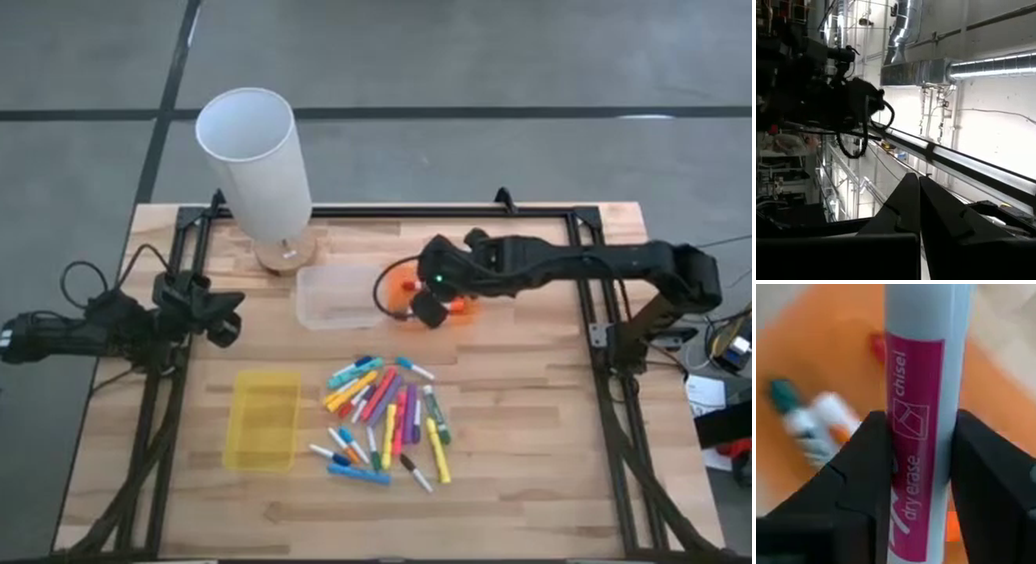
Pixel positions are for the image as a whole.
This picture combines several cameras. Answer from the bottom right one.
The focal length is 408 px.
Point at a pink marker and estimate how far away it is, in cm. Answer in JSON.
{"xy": [921, 367], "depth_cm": 8.2}
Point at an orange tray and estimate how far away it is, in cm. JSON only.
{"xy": [1027, 435], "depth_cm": 28.5}
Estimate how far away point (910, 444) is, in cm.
9.0
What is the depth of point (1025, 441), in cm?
28.4
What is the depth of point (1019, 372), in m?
0.296
